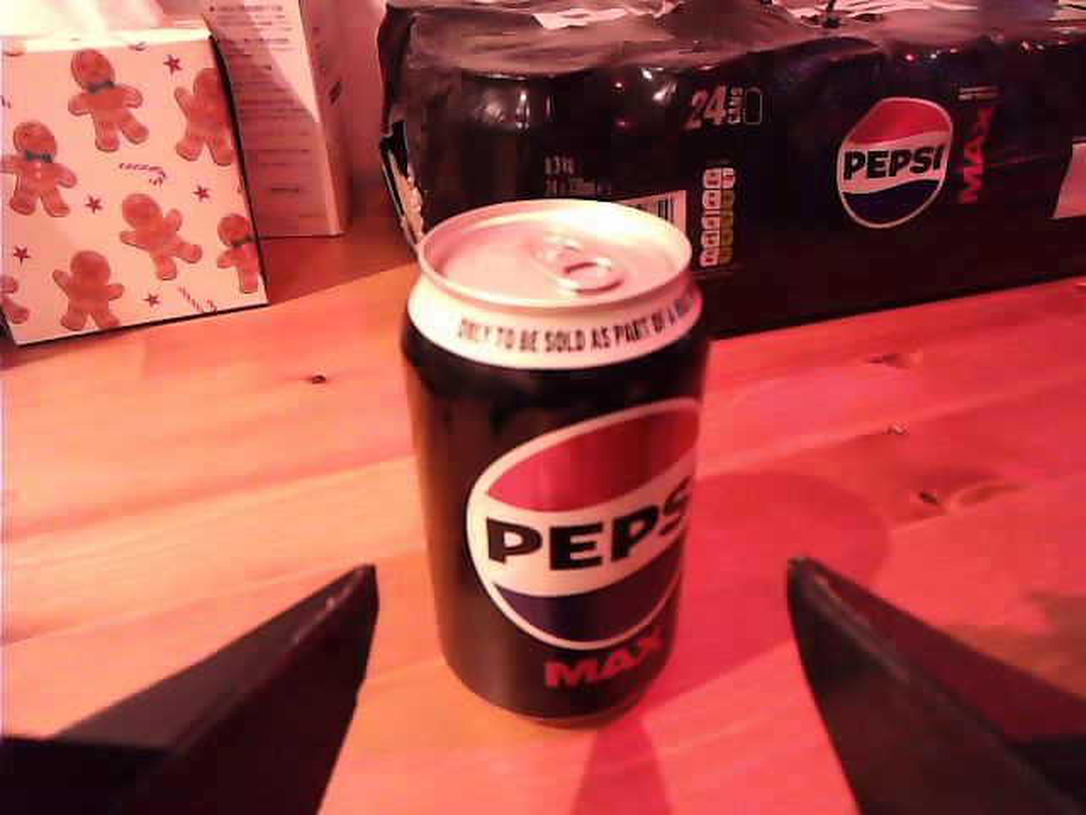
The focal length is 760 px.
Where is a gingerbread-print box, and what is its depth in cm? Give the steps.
Location: (126, 228)
Edge pixels: (91, 35), (137, 323)
Span in pixels = √((137 - 91)² + (323 - 35)²) = 292 px
Physical span ≈ 12.4 cm
Distance from the camera = focal length × physical span / span in pixels = 760 × 12.4 / 292 = 32.3 cm
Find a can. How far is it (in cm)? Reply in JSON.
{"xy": [555, 340], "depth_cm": 13.4}
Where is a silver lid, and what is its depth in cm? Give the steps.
Location: (552, 253)
Edge pixels: (420, 261), (689, 247)
Span in pixels = √((689 - 420)² + (261 - 247)²) = 269 px
Physical span ≈ 5.3 cm
Distance from the camera = focal length × physical span / span in pixels = 760 × 5.3 / 269 = 15.0 cm
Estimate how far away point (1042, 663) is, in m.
0.21
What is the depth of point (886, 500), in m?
0.26
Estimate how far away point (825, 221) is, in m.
0.34
